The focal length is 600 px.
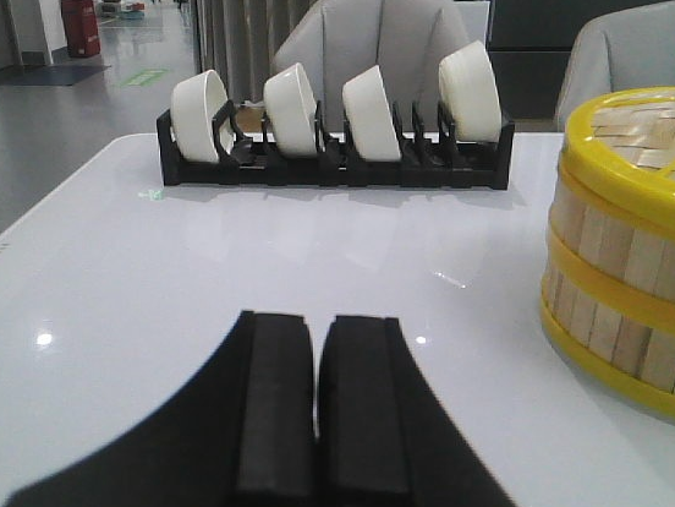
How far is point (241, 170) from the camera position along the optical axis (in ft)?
2.276

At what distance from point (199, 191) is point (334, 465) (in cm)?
63.6

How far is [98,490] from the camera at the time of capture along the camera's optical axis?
0.219 feet

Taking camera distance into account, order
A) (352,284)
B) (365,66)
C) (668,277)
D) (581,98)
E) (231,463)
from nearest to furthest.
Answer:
(231,463) → (668,277) → (352,284) → (581,98) → (365,66)

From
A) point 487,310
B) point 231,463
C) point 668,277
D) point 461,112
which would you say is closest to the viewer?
point 231,463

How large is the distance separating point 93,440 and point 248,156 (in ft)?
1.465

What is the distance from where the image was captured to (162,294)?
488 mm

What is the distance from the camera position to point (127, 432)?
0.259ft

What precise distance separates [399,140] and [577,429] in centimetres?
45.8

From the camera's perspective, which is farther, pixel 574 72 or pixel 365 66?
pixel 365 66

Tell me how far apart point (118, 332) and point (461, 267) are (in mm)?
288

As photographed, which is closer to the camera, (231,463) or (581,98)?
(231,463)

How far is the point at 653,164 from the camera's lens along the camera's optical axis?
0.340 m

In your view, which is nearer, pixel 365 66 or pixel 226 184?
pixel 226 184

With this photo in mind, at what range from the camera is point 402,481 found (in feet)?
0.252

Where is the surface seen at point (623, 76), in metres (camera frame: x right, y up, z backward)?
(0.471, 0.293, -1.001)

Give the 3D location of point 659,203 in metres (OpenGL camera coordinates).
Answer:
(0.168, 0.026, -0.320)

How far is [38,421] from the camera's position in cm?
35.9

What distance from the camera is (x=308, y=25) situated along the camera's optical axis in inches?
55.93

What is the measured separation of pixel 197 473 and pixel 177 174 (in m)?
0.658

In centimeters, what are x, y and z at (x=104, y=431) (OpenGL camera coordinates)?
(-13.6, -10.3, -35.3)

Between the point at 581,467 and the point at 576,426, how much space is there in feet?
0.103

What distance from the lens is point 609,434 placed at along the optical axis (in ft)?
1.173
